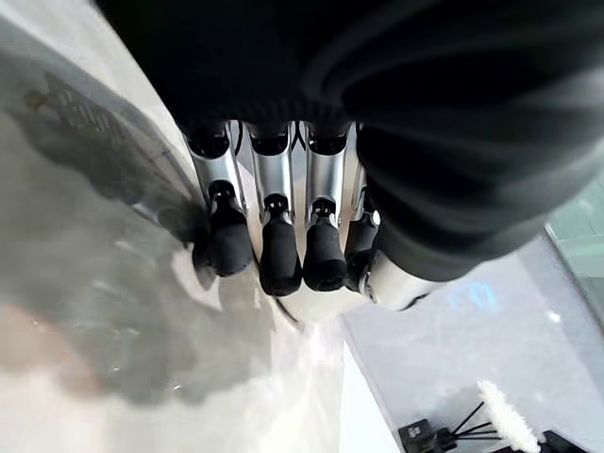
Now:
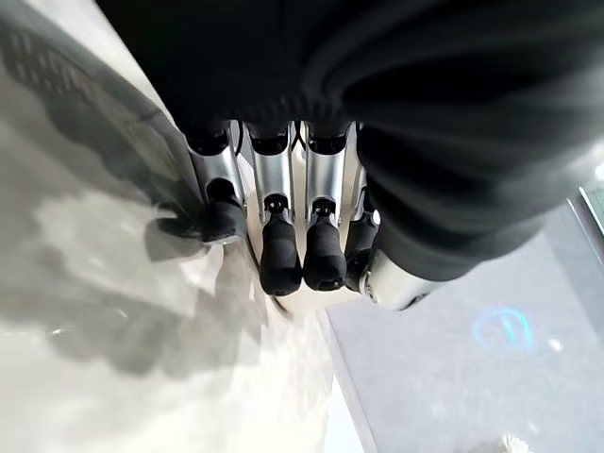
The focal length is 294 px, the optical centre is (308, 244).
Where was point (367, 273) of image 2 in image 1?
on the gripper
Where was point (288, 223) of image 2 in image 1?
on the gripper
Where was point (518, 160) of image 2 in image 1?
on the gripper
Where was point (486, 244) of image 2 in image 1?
on the gripper
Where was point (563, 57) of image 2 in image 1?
on the gripper
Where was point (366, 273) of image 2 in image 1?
on the gripper
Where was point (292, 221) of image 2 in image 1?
on the gripper
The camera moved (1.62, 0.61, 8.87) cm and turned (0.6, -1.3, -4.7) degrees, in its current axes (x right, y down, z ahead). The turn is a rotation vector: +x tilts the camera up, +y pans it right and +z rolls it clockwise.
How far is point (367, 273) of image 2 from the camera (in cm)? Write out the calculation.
In image 1: it moves with the camera, so can't triangulate
Estimated depth: about 11.9 cm
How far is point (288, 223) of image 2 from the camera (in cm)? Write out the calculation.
In image 1: it moves with the camera, so can't triangulate
Estimated depth: about 13.9 cm
